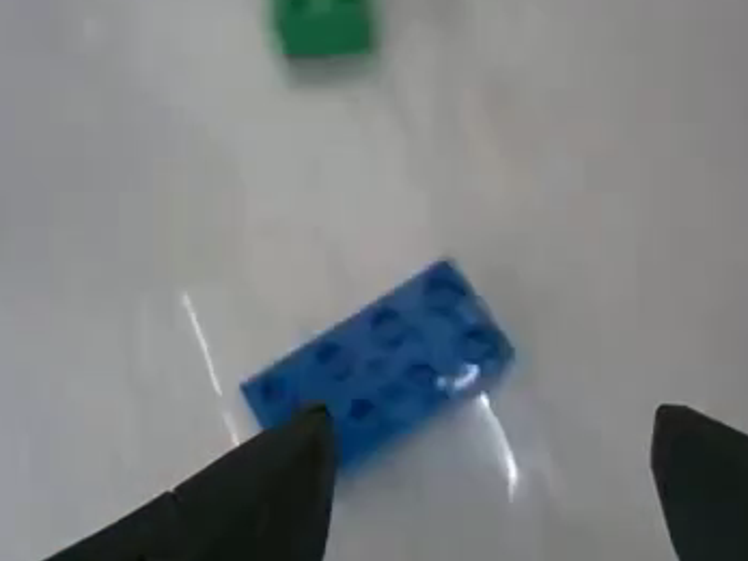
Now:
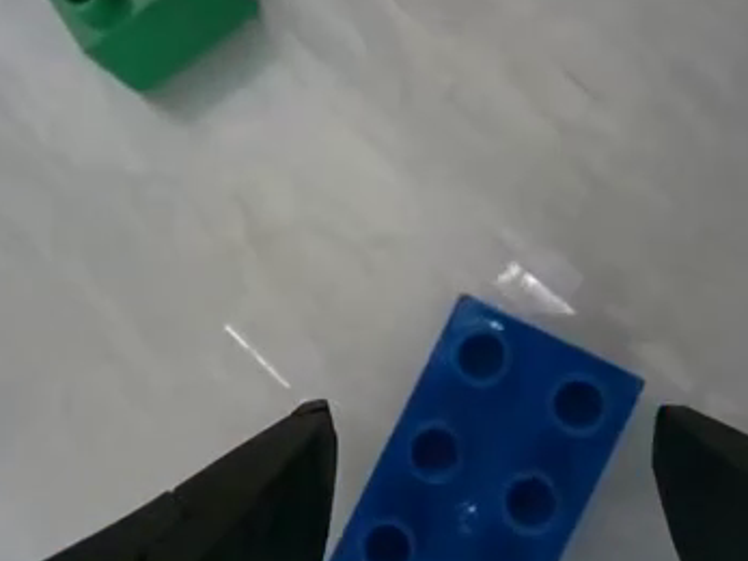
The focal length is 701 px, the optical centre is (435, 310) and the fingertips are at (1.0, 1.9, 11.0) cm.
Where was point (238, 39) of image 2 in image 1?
[354, 57]
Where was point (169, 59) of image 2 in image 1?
[314, 48]
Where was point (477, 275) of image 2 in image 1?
[435, 254]
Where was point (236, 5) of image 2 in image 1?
[359, 39]
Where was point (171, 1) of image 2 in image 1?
[326, 19]
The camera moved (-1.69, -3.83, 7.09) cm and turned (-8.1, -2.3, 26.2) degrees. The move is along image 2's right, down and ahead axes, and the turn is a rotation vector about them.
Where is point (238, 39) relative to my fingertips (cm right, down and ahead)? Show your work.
Match in image 1: (354, 57)
Lens distortion: small
With the camera's turn undone = (354, 57) rotated by (8.1, 2.3, -26.2) degrees = (246, 4)
Shift in y = 4 − 39 = -35 px
Pixels from centre = 4 − 310 = -306 px
Depth = (focal length × move down − pixels from centre × move ahead) ÷ shift = (701 × (-3.83) − (-306) × 7.09) ÷ (-35) = (-2684.83 − (-2169.54)) ÷ (-35) = -515.29 ÷ (-35) = 14.7 cm
Right of the camera = (x − centre x) × depth ÷ focal length = (238 − 435) × 14.7 ÷ 701 = -4.1 cm
Down from the camera = (y − centre y) × depth ÷ focal length = (39 − 310) × 14.7 ÷ 701 = -5.7 cm
From the fingertips = (right, down, depth) − fingertips = (-4.1, -5.7, 14.7) − (1.0, 1.9, 11.0) = (-5.1, -7.6, 3.7) cm
Is that point where the fingertips would close? no
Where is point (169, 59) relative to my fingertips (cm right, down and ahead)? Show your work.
Match in image 1: (314, 48)
Lens distortion: small
With the camera's turn undone = (314, 48) rotated by (8.1, 2.3, -26.2) degrees = (205, 15)
Shift in y = 15 − 59 = -44 px
Pixels from centre = 15 − 310 = -295 px
Depth = (focal length × move down − pixels from centre × move ahead) ÷ shift = (701 × (-3.83) − (-295) × 7.09) ÷ (-44) = (-2684.83 − (-2091.55)) ÷ (-44) = -593.28 ÷ (-44) = 13.5 cm
Right of the camera = (x − centre x) × depth ÷ focal length = (169 − 435) × 13.5 ÷ 701 = -5.1 cm
Down from the camera = (y − centre y) × depth ÷ focal length = (59 − 310) × 13.5 ÷ 701 = -4.8 cm
From the fingertips = (right, down, depth) − fingertips = (-5.1, -4.8, 13.5) − (1.0, 1.9, 11.0) = (-6.1, -6.7, 2.5) cm
Is that point where the fingertips would close? no
